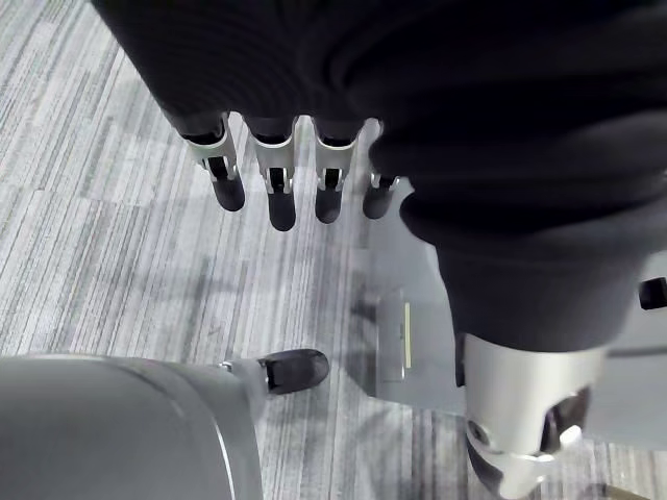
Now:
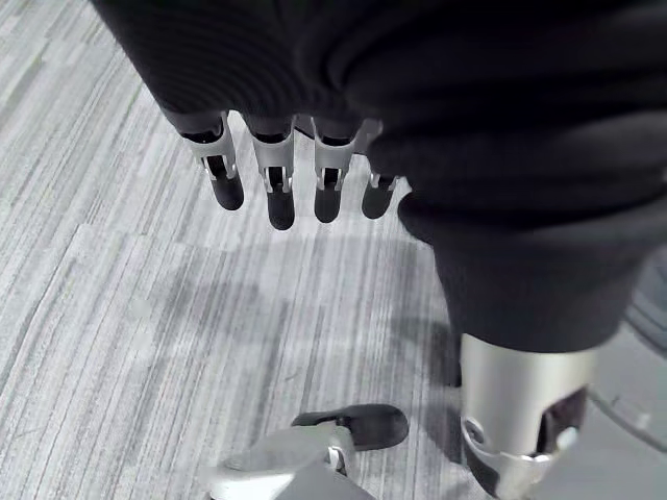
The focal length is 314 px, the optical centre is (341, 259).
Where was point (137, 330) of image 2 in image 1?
[38, 292]
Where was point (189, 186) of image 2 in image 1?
[92, 137]
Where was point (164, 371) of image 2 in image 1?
[72, 333]
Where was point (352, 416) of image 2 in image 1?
[275, 360]
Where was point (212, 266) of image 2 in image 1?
[122, 221]
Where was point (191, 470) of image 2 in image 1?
hidden
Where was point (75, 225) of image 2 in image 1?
out of view
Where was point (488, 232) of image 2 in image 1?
on the gripper
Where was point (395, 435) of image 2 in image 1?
[316, 375]
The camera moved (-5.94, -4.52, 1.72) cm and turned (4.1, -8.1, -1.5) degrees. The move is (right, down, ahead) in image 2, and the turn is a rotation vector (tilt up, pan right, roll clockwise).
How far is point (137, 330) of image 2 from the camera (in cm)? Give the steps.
In image 1: (38, 292)
Lens distortion: small
Corrected for the turn = (38, 292) rotated by (-4.1, 8.1, 1.5) degrees = (111, 303)
Disparity in y = 303 - 330 = -27 px
Pixels from centre = 303 - 259 = 44 px
Depth = (focal length * move down - pixels from centre * move ahead) / disparity = (314 * (-4.52) - 44 * 1.72) / (-27) = (-1419.28 - 75.68) / (-27) = -1494.96 / (-27) = 55.4 cm
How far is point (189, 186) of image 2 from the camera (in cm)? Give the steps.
In image 1: (92, 137)
Lens distortion: small
Corrected for the turn = (92, 137) rotated by (-4.1, 8.1, 1.5) degrees = (165, 167)
Disparity in x = 165 - 189 = -24 px
Pixels from centre = 165 - 341 = -176 px
Depth = (focal length * move right - pixels from centre * move ahead) / disparity = (314 * (-5.94) - (-176) * 1.72) / (-24) = (-1865.16 - (-302.72)) / (-24) = -1562.44 / (-24) = 65.1 cm
